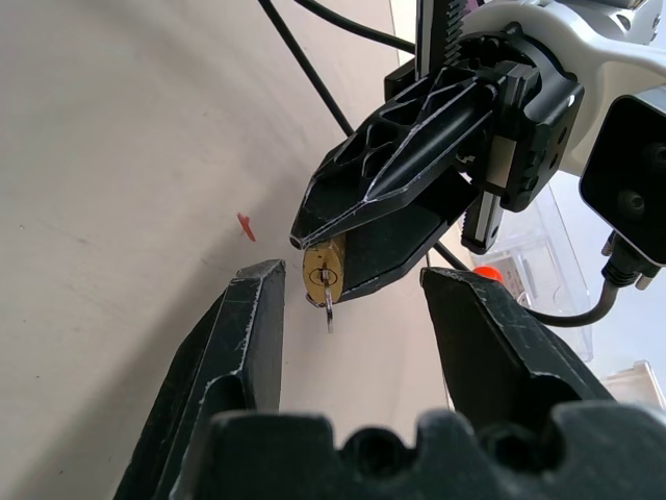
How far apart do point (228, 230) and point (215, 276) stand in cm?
2.5

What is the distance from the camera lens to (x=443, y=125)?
0.11 meters

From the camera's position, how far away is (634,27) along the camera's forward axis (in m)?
0.15

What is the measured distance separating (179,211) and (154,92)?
0.179 feet

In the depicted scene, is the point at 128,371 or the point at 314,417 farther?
the point at 128,371

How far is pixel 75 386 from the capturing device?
0.12 m

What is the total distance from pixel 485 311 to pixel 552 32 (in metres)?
0.11

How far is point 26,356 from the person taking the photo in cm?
10.9

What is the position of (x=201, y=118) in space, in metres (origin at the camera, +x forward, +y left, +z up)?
(0.194, 0.061, 0.062)

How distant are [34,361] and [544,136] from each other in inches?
6.18

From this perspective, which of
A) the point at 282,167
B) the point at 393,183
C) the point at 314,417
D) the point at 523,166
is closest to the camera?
the point at 314,417

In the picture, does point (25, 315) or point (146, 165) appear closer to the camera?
point (25, 315)

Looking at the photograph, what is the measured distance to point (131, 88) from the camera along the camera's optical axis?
6.47 inches

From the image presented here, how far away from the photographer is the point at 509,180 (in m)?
0.13

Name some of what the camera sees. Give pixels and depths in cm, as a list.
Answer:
- key [328, 302]: 11.9 cm
- padlock [324, 271]: 11.4 cm

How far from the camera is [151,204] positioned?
156 millimetres

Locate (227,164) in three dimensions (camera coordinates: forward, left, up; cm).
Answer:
(20.0, 5.0, 4.1)

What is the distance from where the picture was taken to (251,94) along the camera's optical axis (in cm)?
23.3
